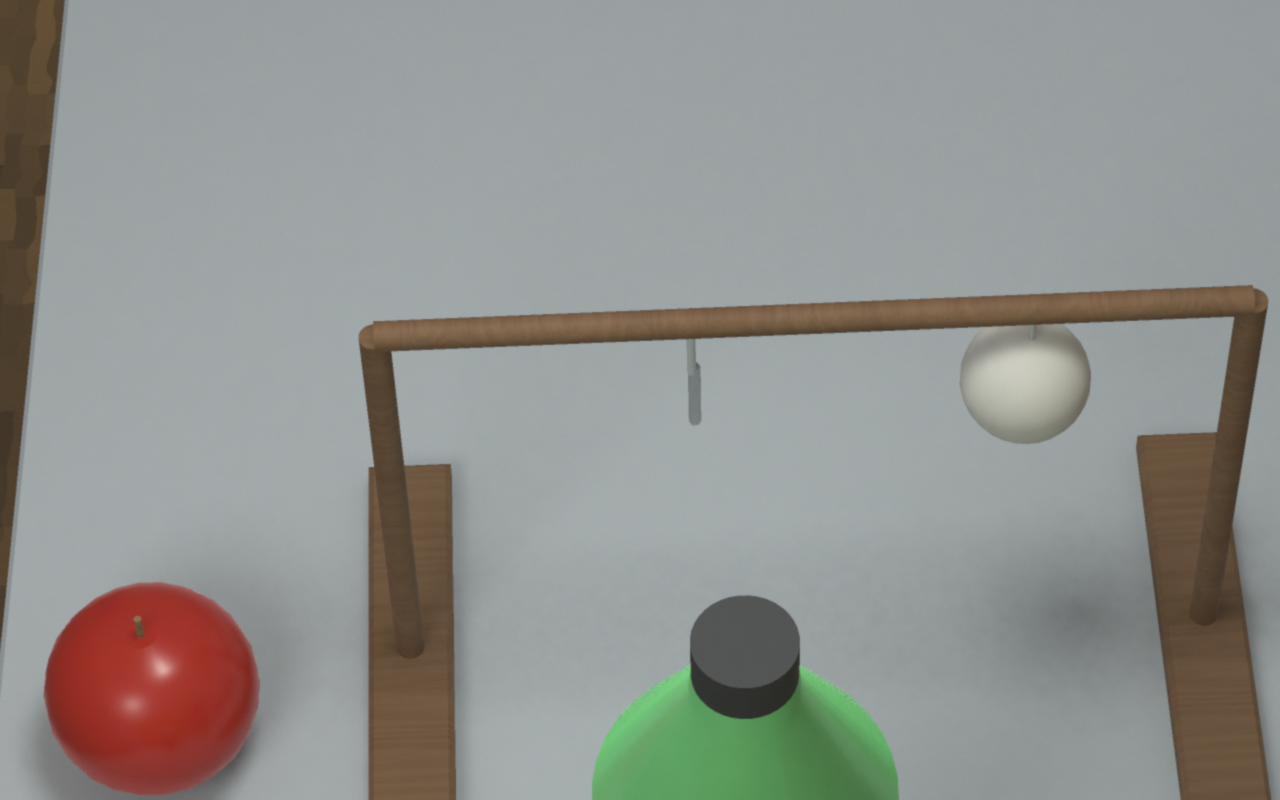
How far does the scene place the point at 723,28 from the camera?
1707 mm

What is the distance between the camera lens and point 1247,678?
1.51 meters

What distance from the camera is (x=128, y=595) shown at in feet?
4.85

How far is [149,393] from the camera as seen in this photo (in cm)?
160.7

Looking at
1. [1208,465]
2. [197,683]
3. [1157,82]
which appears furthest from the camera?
[1157,82]

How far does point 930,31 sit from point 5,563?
2.719 feet

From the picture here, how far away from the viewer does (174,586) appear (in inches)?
58.56

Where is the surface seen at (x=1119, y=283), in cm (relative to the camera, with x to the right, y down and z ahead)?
(18.1, -4.4, 162.8)

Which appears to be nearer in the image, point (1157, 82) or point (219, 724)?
point (219, 724)

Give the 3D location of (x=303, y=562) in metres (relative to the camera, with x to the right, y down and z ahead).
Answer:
(-0.122, 0.059, 1.561)

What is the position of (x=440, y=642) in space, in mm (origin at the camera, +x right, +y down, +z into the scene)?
(-71, 86, 1525)

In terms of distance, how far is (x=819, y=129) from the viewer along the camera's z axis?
1675 mm

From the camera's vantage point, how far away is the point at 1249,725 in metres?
1.50

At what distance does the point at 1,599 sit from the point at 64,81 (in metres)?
0.69

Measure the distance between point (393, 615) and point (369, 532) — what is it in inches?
2.37

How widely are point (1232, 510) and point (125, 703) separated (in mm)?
382

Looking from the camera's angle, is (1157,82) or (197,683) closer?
(197,683)

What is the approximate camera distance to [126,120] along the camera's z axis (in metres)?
1.69

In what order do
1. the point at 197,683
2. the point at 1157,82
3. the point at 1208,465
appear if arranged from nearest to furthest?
the point at 197,683, the point at 1208,465, the point at 1157,82

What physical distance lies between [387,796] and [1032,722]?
22.8 centimetres

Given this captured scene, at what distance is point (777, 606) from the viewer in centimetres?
117.5

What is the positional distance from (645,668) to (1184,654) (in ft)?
0.62

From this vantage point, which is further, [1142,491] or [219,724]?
[1142,491]
